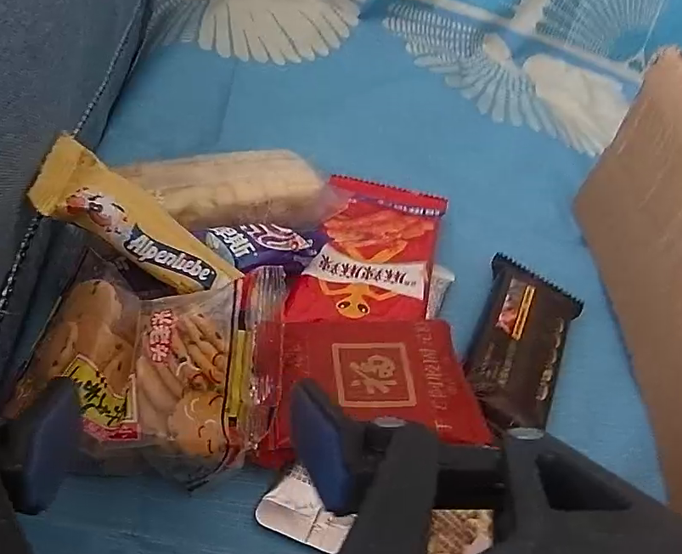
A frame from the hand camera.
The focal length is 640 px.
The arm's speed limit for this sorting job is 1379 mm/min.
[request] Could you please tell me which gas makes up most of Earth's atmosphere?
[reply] Nitrogen makes up most of Earth's atmosphere.
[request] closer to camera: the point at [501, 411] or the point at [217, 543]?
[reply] point at [217, 543]
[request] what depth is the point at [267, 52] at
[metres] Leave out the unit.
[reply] 0.443
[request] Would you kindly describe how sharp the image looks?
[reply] The image is somewhat soft and slightly blurry, so the small print is hard to read.
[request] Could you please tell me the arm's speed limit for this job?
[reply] The arm's speed limit for this job is 1379 mm/min.
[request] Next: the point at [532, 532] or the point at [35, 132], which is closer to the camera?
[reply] point at [532, 532]
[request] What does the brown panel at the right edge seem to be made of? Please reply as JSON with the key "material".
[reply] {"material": "cardboard"}
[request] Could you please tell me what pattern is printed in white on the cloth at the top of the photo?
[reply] Fan-like seashell shapes
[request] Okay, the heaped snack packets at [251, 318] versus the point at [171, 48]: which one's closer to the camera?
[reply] heaped snack packets at [251, 318]
